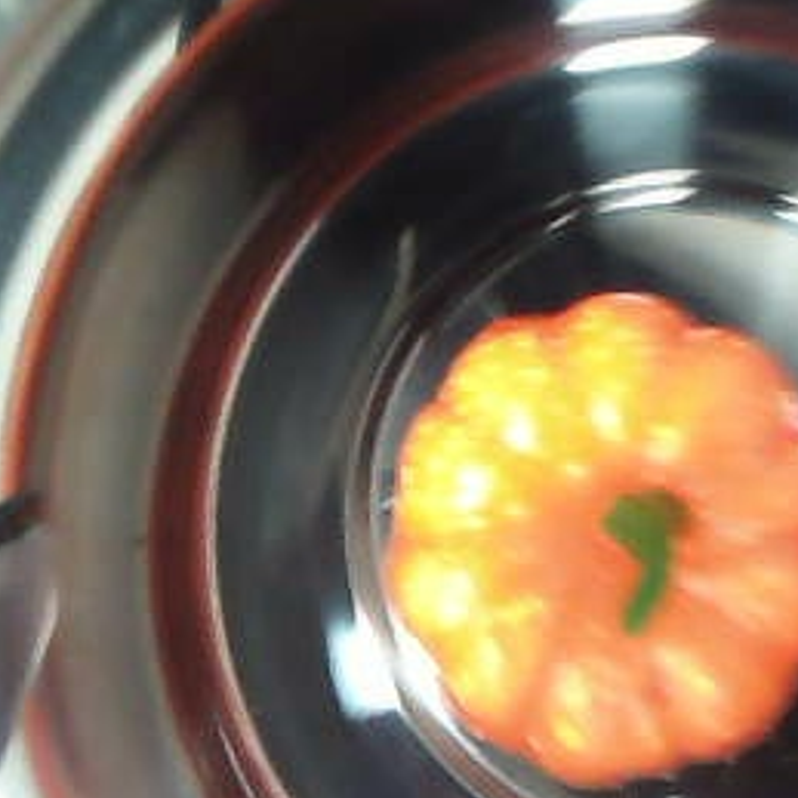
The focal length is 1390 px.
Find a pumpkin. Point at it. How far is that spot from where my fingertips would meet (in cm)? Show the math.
Where the fingertips would meet: pixel (541, 532), depth ≈ 13.4 cm
Pumpkin: pixel (627, 537), depth ≈ 20.2 cm
Forward = object depth - fingertip depth = 20.2 - 13.4 = 6.8 cm
Right of the fingertips ≈ 1.2 cm
Down from the fingertips ≈ 1.4 cm
Distance = sqrt(forward^2 + right^2 + down^2) = sqrt(6.8^2 + 1.2^2 + 1.4^2) = 7.0 cm
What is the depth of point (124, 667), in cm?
20.8
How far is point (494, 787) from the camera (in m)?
0.259
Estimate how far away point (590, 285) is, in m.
0.282
